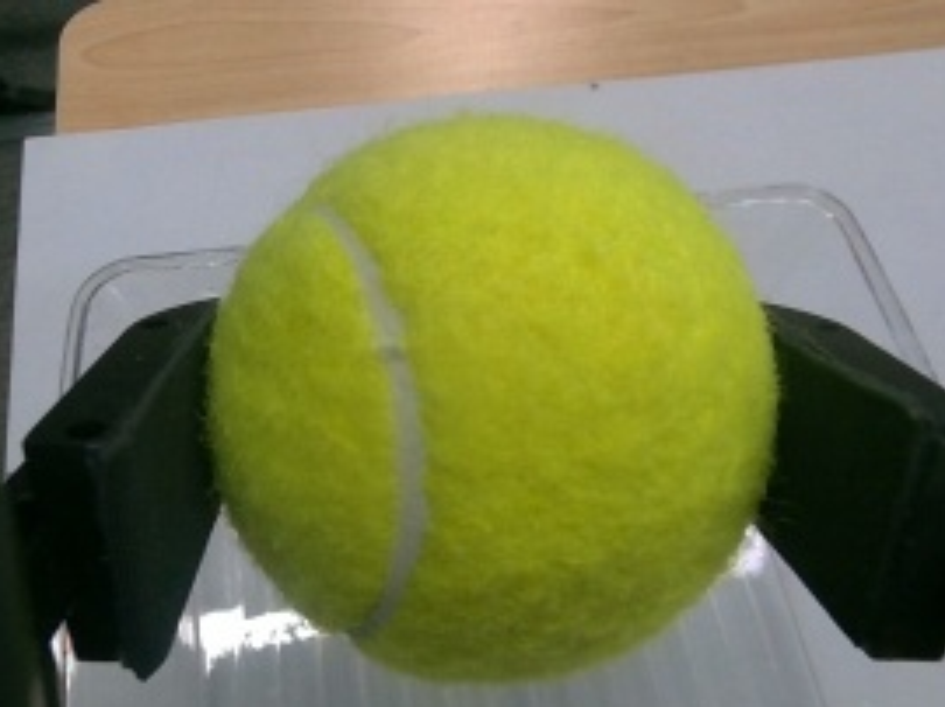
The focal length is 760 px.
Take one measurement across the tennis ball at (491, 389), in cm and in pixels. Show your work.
Physical span ≈ 5.3 cm
Edges: (491, 117), (491, 680)
Apparent span = 680 − 117 = 563 px
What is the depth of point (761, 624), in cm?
19.5
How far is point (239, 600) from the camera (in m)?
0.195
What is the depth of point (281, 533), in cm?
7.0
